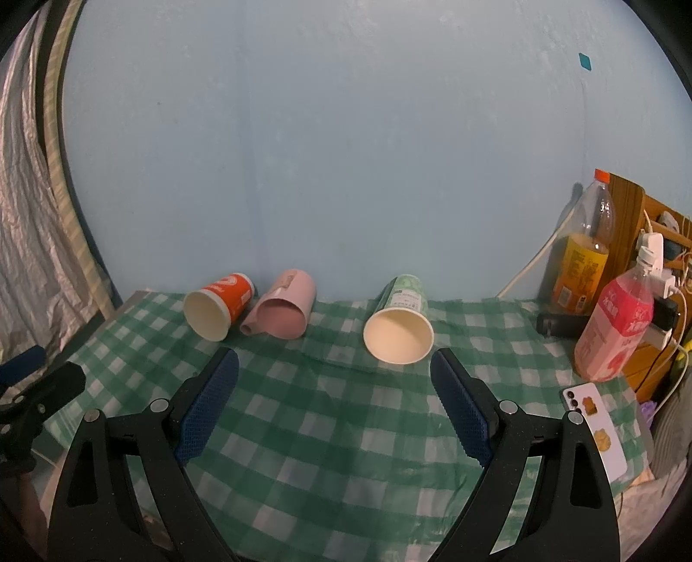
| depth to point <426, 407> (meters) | 0.267 |
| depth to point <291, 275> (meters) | 0.403 |
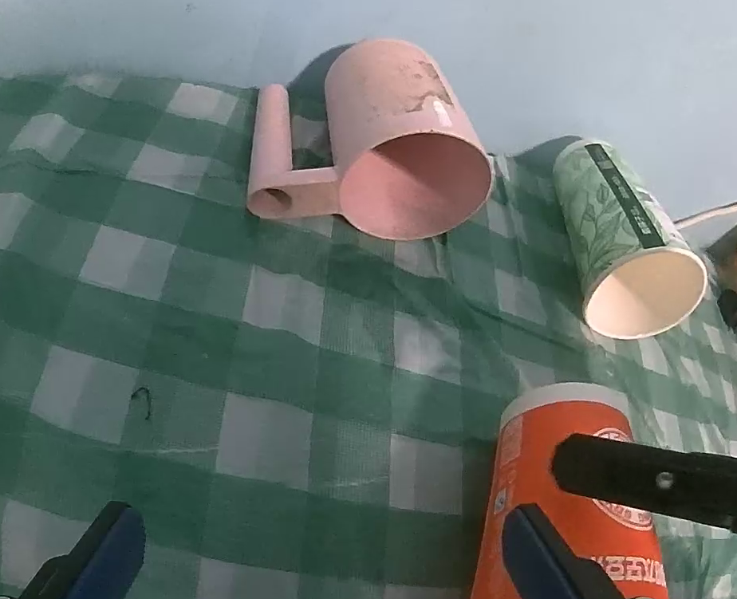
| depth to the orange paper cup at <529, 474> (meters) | 0.161 |
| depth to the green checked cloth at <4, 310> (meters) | 0.151 |
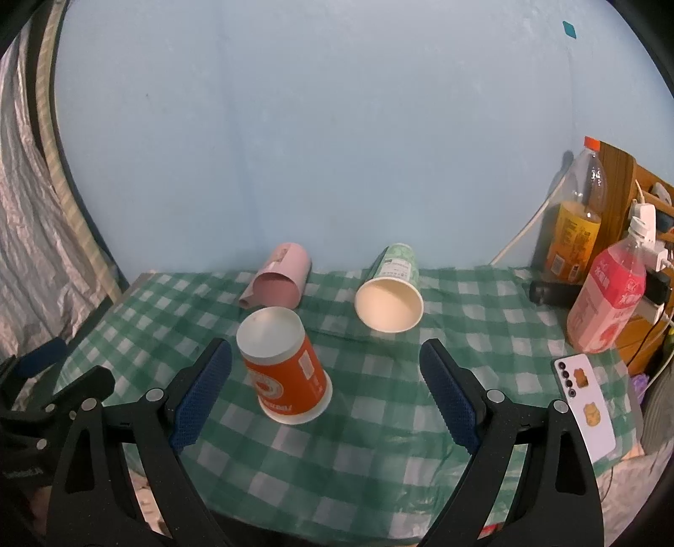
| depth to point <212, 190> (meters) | 0.411 |
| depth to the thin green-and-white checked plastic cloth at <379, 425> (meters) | 0.230 |
